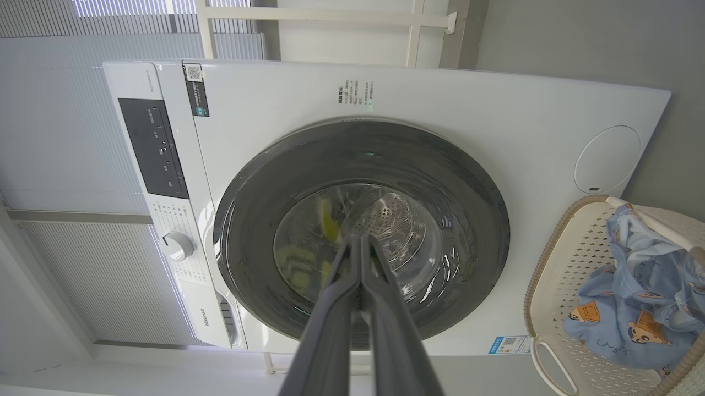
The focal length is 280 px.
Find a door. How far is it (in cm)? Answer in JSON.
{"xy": [358, 148], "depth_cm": 33.4}
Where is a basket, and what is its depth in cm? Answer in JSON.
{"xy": [573, 258], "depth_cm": 43.8}
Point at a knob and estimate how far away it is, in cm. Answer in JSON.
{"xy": [178, 246], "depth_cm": 44.4}
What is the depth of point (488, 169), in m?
0.396
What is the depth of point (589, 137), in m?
0.380
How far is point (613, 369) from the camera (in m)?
0.387
